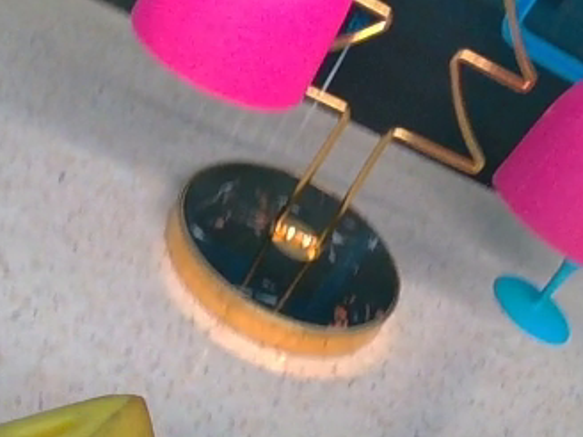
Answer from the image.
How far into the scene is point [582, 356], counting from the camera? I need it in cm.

Its depth is about 53.6 cm.

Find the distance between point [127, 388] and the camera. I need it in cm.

Looks like 34.2 cm.

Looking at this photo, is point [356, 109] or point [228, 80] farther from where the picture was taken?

Point [356, 109] sits farther back.

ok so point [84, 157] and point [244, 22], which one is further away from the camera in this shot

Point [84, 157] is deeper.

